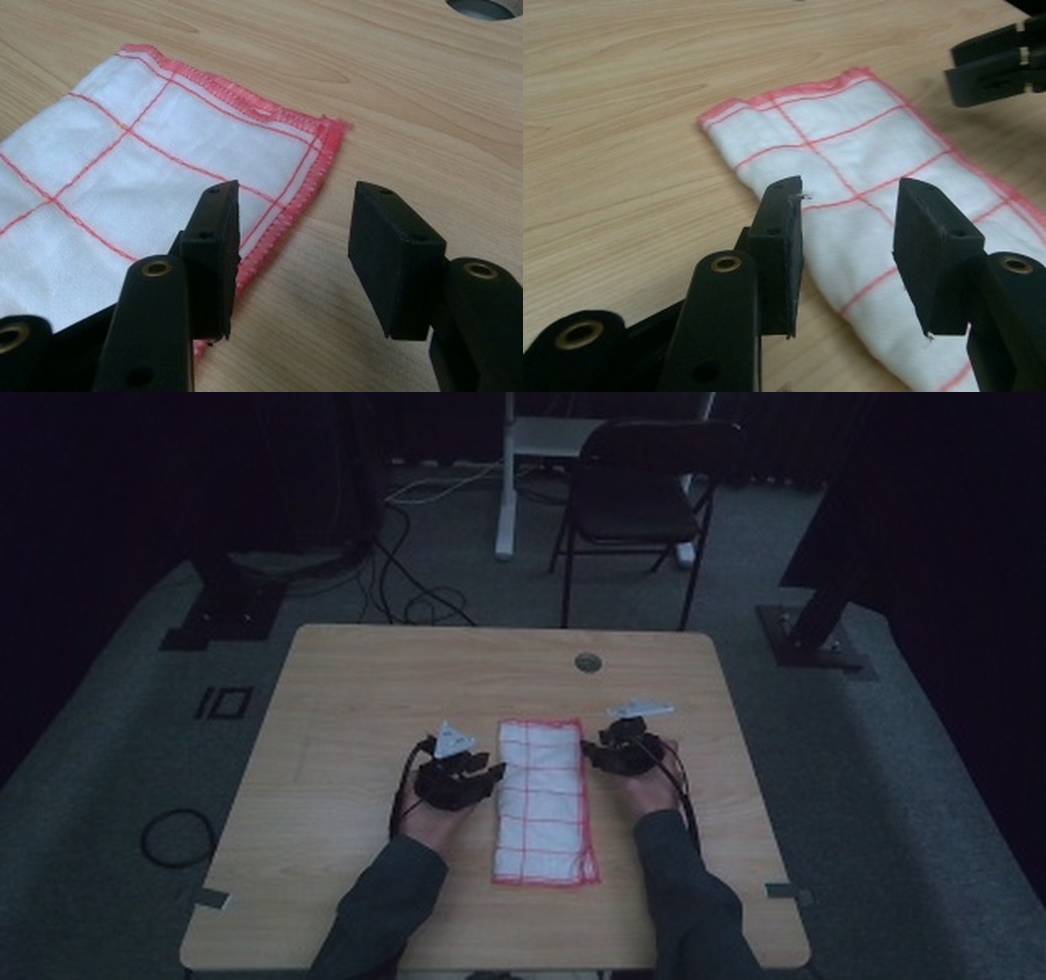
viewer distance to the spot at pixel (x=935, y=35): 32.2 cm
sensor-to-cloth @ (x=855, y=156) distance: 20.1 cm
the spot at pixel (x=599, y=191) range from camera: 18.1 cm
less depth (the spot at pixel (x=917, y=345) vs the spot at pixel (x=577, y=91)): the spot at pixel (x=917, y=345)
nearer to lens (the spot at pixel (x=711, y=118) / the spot at pixel (x=593, y=234)): the spot at pixel (x=593, y=234)
the spot at pixel (x=721, y=113) distance from lens: 20.7 cm
d(the cloth @ (x=855, y=156), the spot at pixel (x=711, y=118)): 8.5 cm
